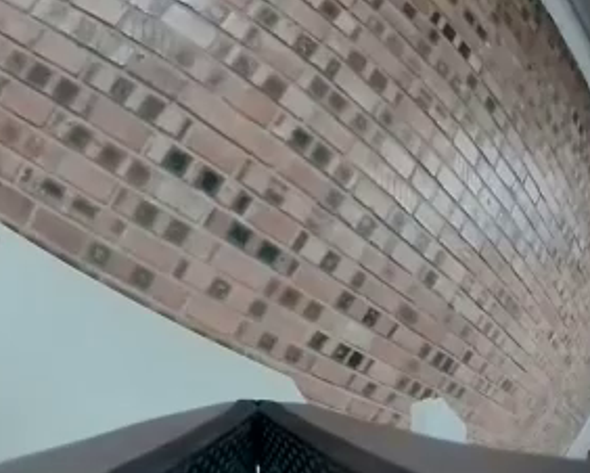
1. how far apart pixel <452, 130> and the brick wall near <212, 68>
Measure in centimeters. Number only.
65.5
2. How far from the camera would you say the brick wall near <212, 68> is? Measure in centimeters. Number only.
57.9
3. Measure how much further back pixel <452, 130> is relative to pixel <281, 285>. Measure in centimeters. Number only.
12.1
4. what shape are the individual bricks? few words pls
rectangular, in long and short pieces
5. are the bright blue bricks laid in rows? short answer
In rows, but they're pinkish-tan, not blue
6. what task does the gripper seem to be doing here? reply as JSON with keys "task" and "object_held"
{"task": "unclear", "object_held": null}
